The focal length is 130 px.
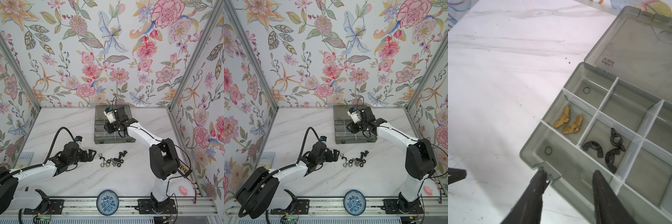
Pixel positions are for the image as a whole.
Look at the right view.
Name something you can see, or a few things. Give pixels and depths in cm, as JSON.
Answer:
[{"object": "containers", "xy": [633, 116], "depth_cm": 22.9}]

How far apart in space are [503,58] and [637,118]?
360 mm

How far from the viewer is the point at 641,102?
0.716 feet

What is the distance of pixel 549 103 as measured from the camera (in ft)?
0.925

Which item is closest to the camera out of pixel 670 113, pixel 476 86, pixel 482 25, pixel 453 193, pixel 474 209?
pixel 670 113

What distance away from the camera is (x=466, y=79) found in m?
0.363

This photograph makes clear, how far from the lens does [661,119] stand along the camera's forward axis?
0.215 meters

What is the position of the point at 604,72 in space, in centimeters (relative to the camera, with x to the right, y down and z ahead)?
(8.0, -6.7, 21.9)

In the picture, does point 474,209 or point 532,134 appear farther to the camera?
point 474,209

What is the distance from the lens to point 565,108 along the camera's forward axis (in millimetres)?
258

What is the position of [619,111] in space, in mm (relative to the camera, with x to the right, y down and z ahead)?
(117, -2, 238)

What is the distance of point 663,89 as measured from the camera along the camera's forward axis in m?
0.226

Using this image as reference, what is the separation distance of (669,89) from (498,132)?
360 millimetres

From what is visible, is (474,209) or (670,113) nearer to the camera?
(670,113)

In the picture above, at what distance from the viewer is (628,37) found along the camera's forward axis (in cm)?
27.1

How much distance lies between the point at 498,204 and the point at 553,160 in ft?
0.417

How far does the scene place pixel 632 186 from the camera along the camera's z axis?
0.203 m

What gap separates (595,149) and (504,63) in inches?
12.19
